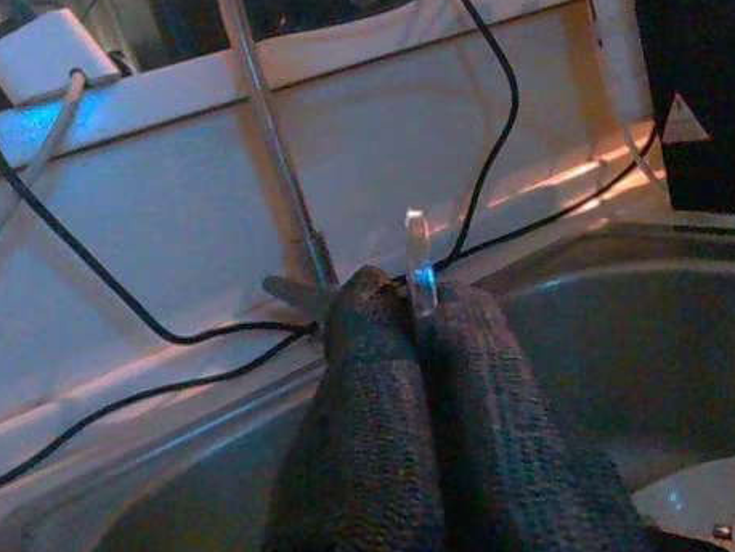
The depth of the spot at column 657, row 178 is 57.5 cm.
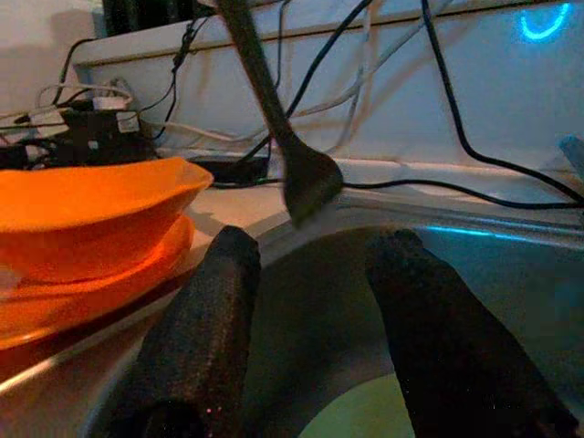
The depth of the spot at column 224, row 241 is 9.3 cm.
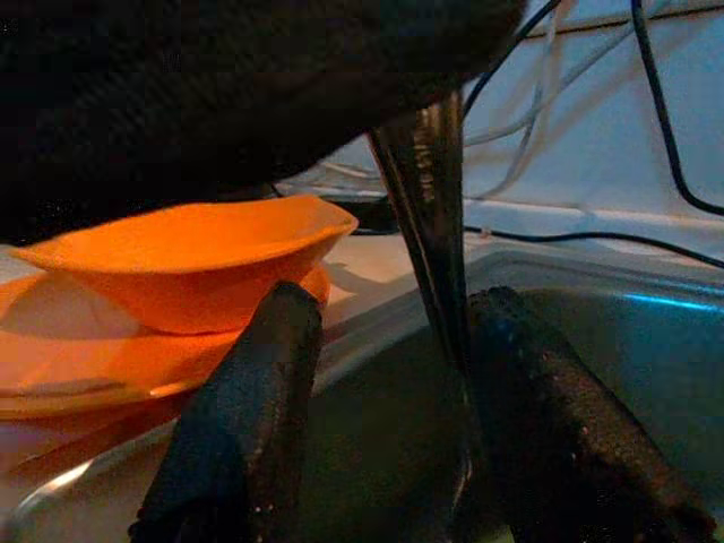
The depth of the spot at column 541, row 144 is 45.0 cm.
